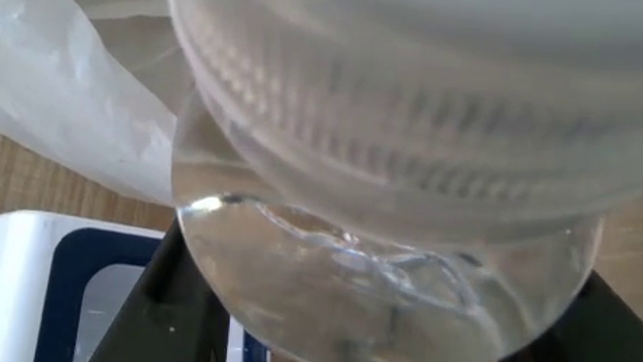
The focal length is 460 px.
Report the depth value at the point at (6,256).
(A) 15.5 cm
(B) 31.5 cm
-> A
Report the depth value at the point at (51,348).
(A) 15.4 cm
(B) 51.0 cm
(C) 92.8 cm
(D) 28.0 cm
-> A
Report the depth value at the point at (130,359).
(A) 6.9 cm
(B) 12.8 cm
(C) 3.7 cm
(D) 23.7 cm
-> A
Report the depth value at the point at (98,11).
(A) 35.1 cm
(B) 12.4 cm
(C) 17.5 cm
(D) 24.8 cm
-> D
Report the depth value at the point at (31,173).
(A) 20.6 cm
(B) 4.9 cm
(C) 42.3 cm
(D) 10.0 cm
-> A
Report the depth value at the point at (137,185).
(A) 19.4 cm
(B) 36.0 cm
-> A
